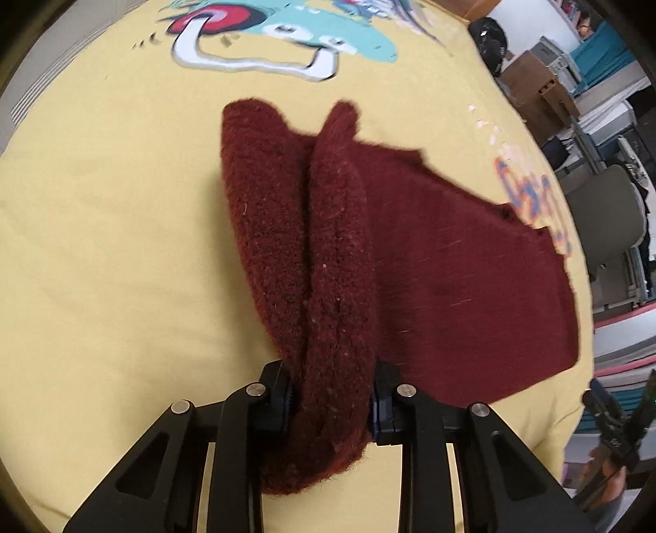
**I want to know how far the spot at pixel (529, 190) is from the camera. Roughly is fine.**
37 cm

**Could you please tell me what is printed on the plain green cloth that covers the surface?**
The cloth covering the surface is actually yellow, with colourful cartoon-like designs printed on it.

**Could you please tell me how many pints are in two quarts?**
Four pints

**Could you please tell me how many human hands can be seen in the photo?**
One hand

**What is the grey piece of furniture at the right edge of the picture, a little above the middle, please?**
A chair

